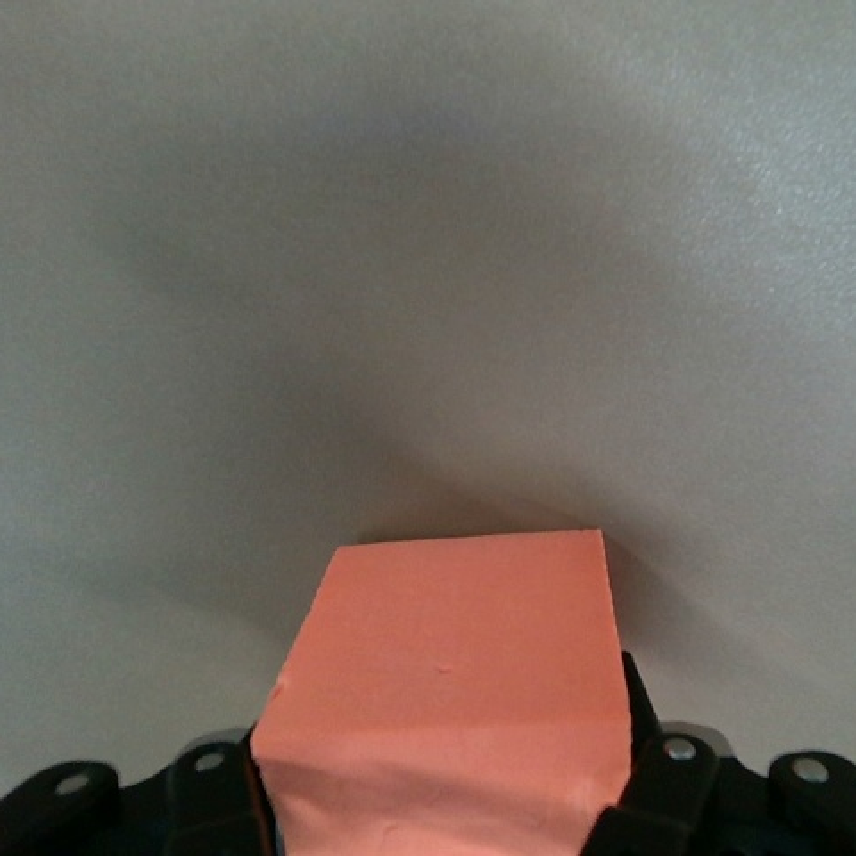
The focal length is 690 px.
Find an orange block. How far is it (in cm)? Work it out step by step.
Position in the image: (444, 717)
Opposite edges: (273, 693), (625, 693)
Span in the image = 625 − 273 = 352 px
Physical span ≈ 6.0 cm
Depth = focal length × physical span ÷ span in the image = 690 × 6.0 ÷ 352 = 11.8 cm
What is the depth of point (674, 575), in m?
0.160
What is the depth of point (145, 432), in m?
0.160
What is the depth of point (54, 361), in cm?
15.6
